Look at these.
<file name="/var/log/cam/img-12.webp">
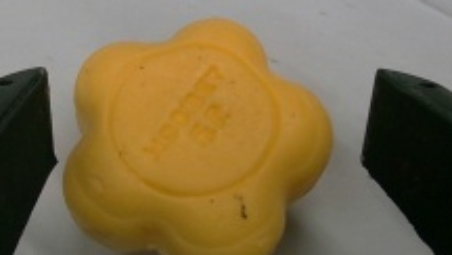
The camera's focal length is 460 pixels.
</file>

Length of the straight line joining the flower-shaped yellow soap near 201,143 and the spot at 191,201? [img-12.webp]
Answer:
Around 0.5 inches.
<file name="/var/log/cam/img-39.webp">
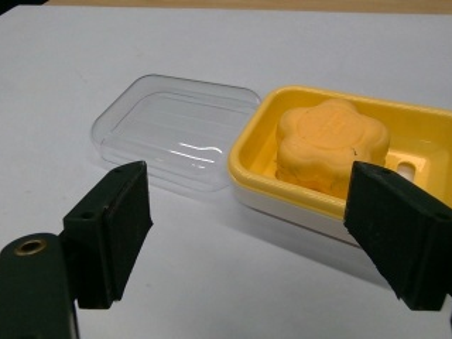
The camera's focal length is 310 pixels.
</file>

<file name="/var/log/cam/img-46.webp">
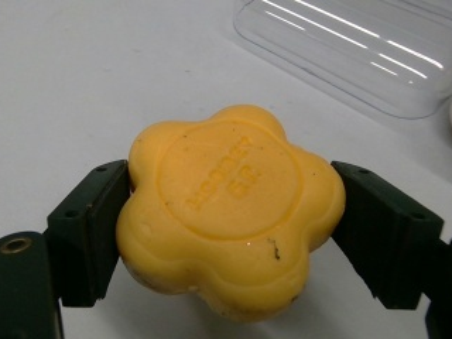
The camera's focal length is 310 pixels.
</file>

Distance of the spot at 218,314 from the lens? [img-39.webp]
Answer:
Around 6.4 inches.
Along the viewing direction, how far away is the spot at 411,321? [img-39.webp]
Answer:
Around 5.8 inches.
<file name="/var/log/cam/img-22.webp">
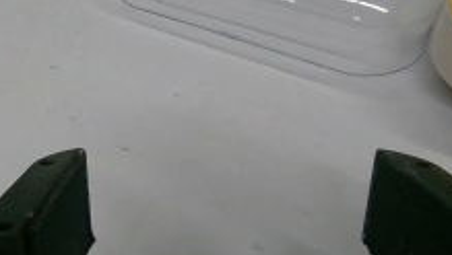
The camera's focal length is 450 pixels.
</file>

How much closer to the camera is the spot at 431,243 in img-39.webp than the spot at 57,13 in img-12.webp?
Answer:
3.3 inches.
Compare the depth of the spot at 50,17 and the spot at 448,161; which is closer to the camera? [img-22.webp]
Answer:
The spot at 448,161.
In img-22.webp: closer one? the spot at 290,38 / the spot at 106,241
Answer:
The spot at 106,241.
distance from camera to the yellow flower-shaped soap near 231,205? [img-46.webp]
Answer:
Around 2.8 inches.
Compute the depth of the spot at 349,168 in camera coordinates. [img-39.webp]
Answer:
Around 6.2 inches.
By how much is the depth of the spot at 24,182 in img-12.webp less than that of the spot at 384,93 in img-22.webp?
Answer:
2.9 inches.
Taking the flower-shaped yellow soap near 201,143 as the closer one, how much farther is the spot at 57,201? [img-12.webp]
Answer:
Around 1.0 inches.
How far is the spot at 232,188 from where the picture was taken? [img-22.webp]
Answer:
Around 5.2 inches.
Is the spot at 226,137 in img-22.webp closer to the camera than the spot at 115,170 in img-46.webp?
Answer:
No.
